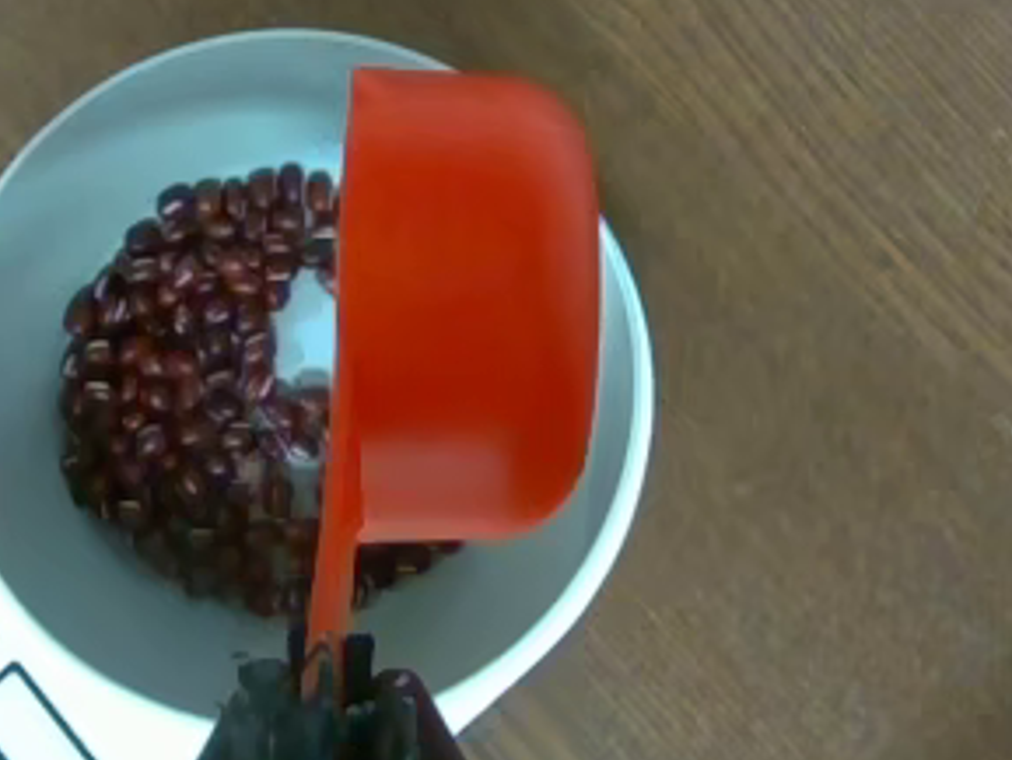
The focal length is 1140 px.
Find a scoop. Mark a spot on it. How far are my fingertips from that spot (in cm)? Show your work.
Where the fingertips would meet: at (348, 723), depth ≈ 9.5 cm
Scoop: at (467, 190), depth ≈ 11.4 cm
Ahead = object depth − fingertip depth = 11.4 − 9.5 = 1.9 cm
Right of the fingertips ≈ 1.2 cm
Down from the fingertips ≈ -4.6 cm
Total distance = √(ahead² + right² + down²) = √(1.9² + 1.2² + (-4.6)²) = 5.1 cm
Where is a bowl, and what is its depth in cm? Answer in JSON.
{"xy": [215, 110], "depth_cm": 21.6}
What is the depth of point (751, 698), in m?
0.273
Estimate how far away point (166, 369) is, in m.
0.228
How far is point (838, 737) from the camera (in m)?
0.273
